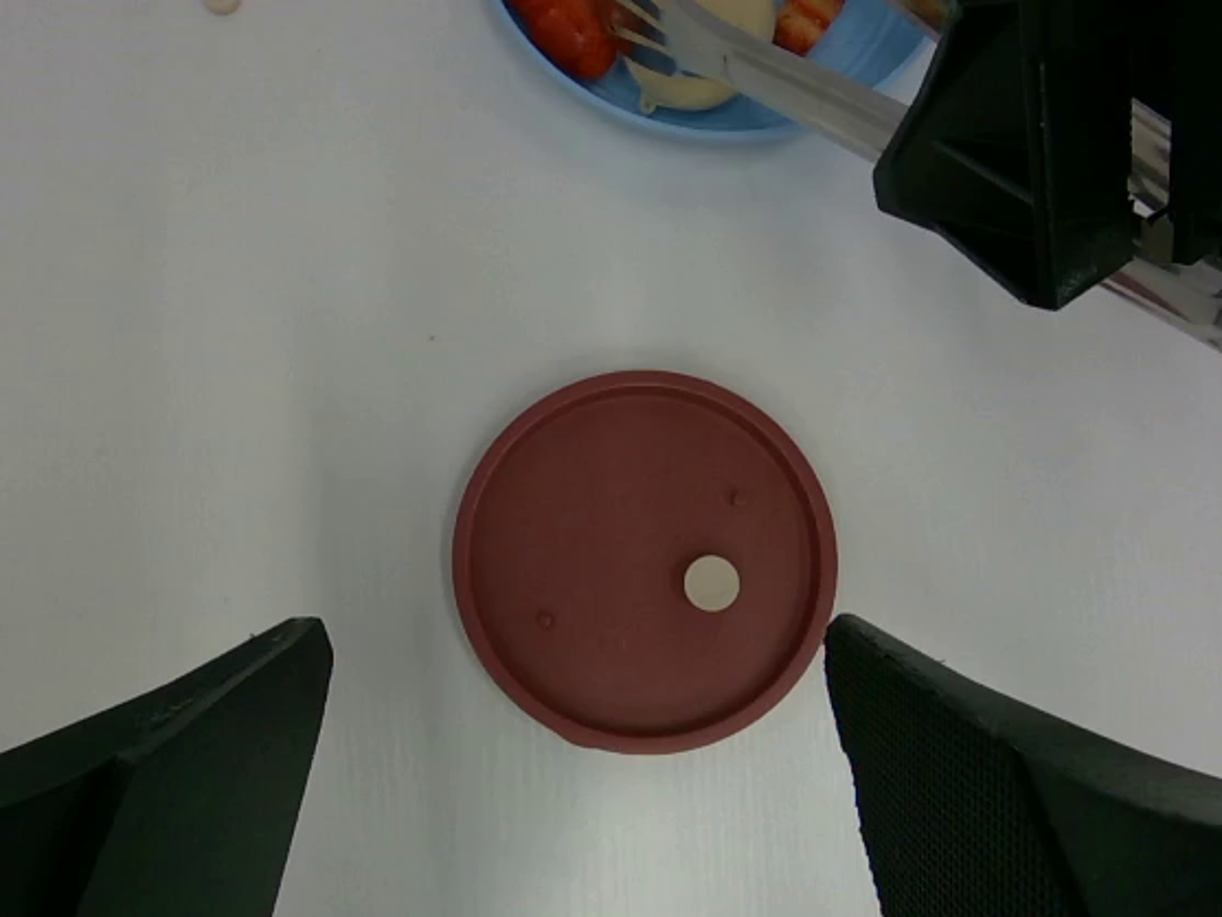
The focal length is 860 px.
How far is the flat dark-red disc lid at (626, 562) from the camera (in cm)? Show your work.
Physical span ≈ 14.5 cm
Endpoints: (453, 562), (836, 562)
Span in the image = 836 - 453 = 383 px
Distance = focal length × physical span / span in the image = 860 × 14.5 / 383 = 32.6 cm
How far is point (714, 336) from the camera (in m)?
0.34
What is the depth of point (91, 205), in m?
0.34
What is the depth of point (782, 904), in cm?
32.2
